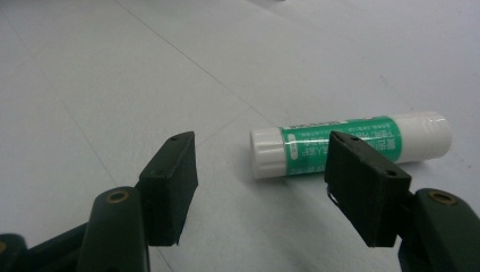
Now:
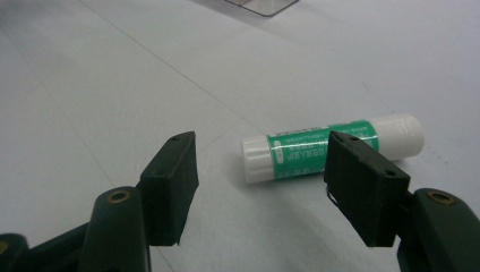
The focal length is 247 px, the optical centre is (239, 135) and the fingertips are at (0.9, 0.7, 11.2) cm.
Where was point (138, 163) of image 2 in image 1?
[137, 150]
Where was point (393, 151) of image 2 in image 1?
[418, 151]
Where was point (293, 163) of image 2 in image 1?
[308, 160]
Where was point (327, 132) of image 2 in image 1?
[345, 128]
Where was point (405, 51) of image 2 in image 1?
[427, 44]
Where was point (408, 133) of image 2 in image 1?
[434, 132]
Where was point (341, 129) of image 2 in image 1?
[361, 125]
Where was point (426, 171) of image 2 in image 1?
[447, 175]
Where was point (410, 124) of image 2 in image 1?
[436, 122]
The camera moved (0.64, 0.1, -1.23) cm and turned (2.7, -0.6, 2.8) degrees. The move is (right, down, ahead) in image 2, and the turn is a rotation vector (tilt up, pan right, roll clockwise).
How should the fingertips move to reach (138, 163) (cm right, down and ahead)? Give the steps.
Match in image 1: (137, 150)
Lens distortion: small
With the camera's turn undone = (137, 150) rotated by (-2.7, 0.6, -2.8) degrees = (141, 167)
Disparity in y = 167 − 163 = 4 px, too small to triangulate
Depth ≈ 16.0 cm
Right of the camera = (x − centre x) × depth ÷ focal length = (138 − 239) × 16.0 ÷ 247 = -6.5 cm
Down from the camera = (y − centre y) × depth ÷ focal length = (163 − 135) × 16.0 ÷ 247 = 1.8 cm
Offset = (right, down, depth) − fingertips = (-6.5, 1.8, 16.0) − (0.9, 0.7, 11.2) = (-7.4, 1.1, 4.8) cm
Would closing now pinch that exact spot? no
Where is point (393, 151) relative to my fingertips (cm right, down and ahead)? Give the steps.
Match in image 1: (418, 151)
Lens distortion: small
With the camera's turn undone = (418, 151) rotated by (-2.7, 0.6, -2.8) degrees = (423, 154)
Disparity in x = 423 − 393 = 30 px
Pixels from centre = 423 − 239 = 184 px
Depth = (focal length × move right − pixels from centre × move ahead) ÷ disparity = (247 × 0.64 − 184 × (-1.23)) ÷ 30 = (158.08 − (-226.32)) ÷ 30 = 384.4 ÷ 30 = 12.8 cm
Right of the camera = (x − centre x) × depth ÷ focal length = (393 − 239) × 12.8 ÷ 247 = 8.0 cm
Down from the camera = (y − centre y) × depth ÷ focal length = (151 − 135) × 12.8 ÷ 247 = 0.8 cm
Offset = (right, down, depth) − fingertips = (8.0, 0.8, 12.8) − (0.9, 0.7, 11.2) = (7.1, 0.1, 1.6) cm
Would closing now pinch that exact spot? no
